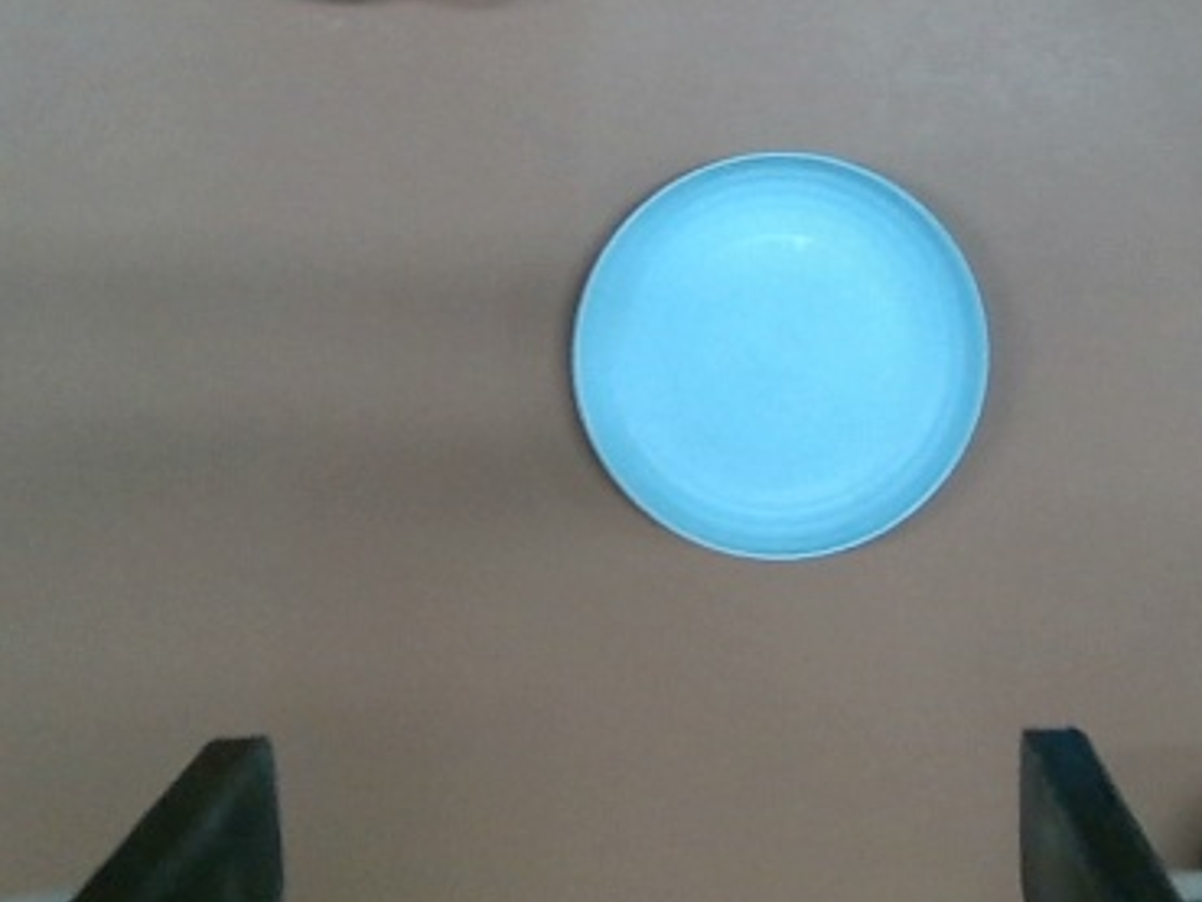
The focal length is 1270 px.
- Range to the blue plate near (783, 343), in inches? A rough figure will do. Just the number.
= 25
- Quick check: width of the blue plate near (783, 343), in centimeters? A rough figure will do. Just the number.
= 20
